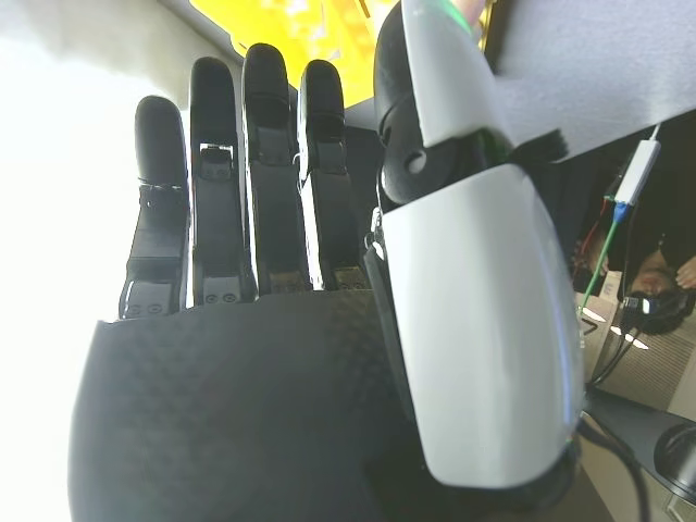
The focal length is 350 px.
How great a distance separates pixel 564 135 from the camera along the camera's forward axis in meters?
0.494

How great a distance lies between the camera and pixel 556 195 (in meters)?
0.850
